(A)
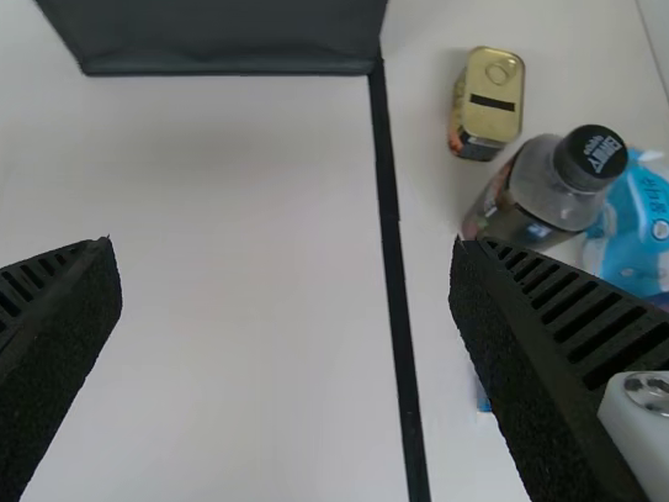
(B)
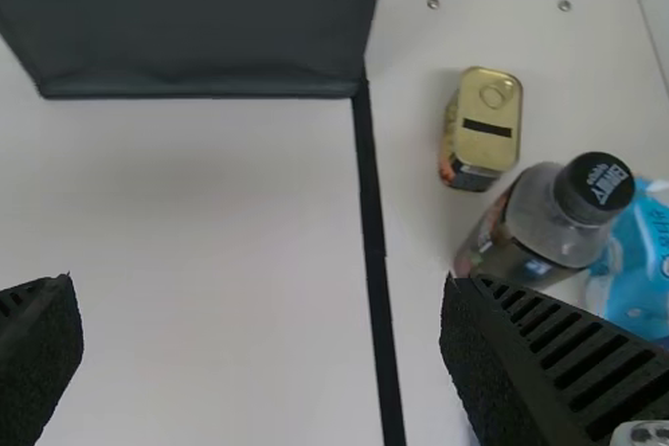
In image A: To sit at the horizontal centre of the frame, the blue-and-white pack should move left.
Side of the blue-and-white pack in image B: right.
